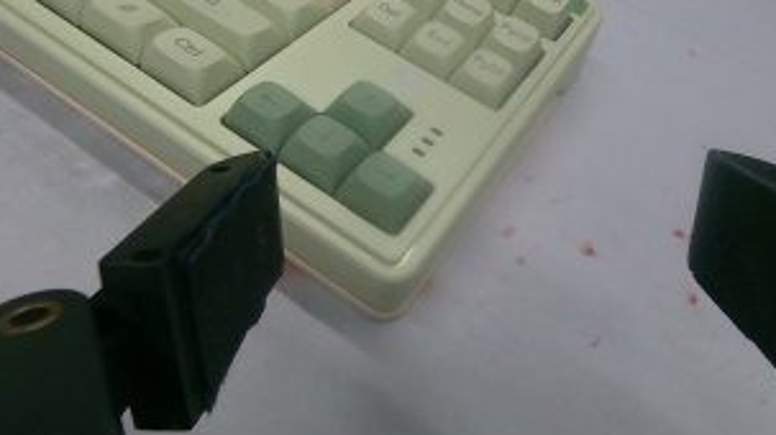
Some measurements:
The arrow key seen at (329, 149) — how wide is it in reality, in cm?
1.7cm.
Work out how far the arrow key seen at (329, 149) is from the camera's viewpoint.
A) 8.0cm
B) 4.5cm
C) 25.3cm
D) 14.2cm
D
